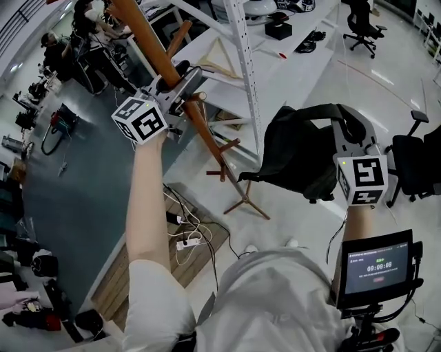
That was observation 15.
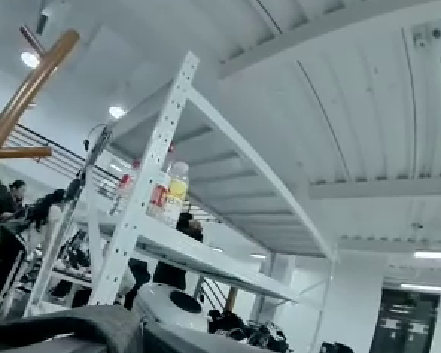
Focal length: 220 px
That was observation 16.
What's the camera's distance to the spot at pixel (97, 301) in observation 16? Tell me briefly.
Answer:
About 14 in.
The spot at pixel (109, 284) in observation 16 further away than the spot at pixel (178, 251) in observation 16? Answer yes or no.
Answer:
No.
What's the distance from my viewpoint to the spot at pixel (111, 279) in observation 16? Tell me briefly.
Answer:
The camera is 16 in from the spot at pixel (111, 279) in observation 16.
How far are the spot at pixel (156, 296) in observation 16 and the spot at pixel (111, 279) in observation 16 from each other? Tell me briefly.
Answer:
It comes to 29 in.
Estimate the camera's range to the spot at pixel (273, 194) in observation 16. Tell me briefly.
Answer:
The depth is 46 in.
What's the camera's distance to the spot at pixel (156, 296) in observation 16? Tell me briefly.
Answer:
Depth: 40 in.
